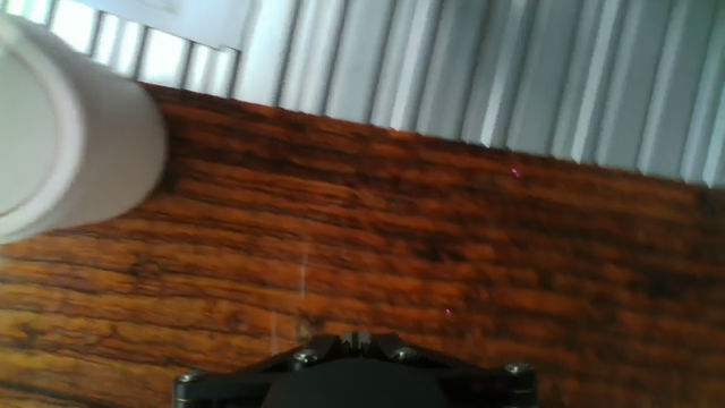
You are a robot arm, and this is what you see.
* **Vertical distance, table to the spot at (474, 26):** 0.0 centimetres
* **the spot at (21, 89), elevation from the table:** 15.5 centimetres
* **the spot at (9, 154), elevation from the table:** 14.9 centimetres
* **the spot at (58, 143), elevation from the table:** 14.5 centimetres
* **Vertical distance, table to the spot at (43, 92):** 15.2 centimetres
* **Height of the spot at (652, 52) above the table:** 0.0 centimetres
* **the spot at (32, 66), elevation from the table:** 15.7 centimetres
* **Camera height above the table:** 43.4 centimetres
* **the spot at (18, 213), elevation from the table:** 14.2 centimetres
